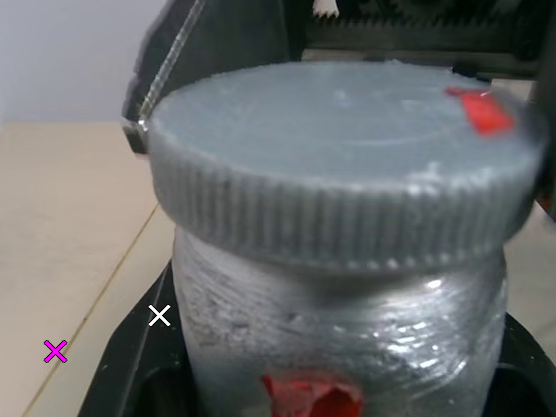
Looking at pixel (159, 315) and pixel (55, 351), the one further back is pixel (55, 351).
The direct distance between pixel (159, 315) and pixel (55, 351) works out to 250mm.
